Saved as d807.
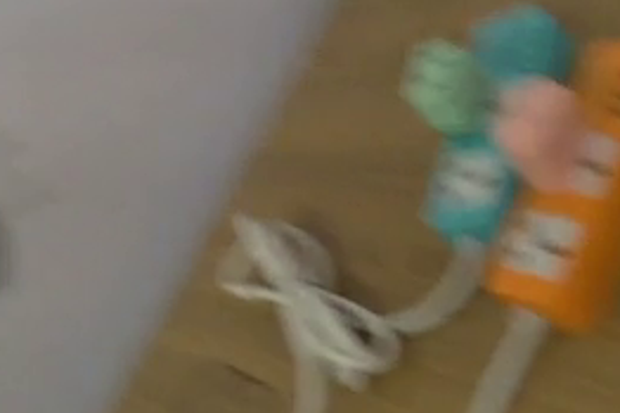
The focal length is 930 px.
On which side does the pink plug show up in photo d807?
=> right
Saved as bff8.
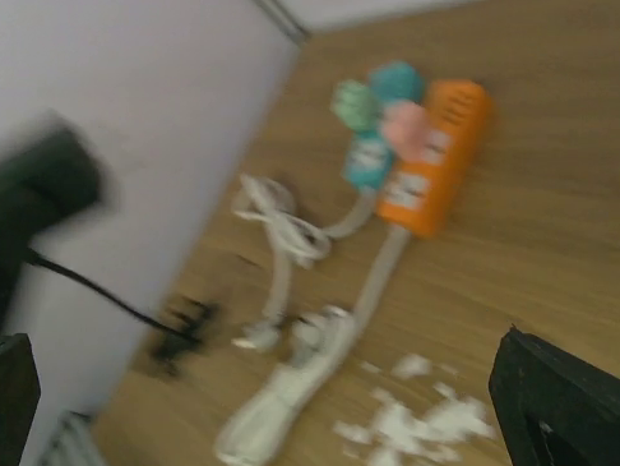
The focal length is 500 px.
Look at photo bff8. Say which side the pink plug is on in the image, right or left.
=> right
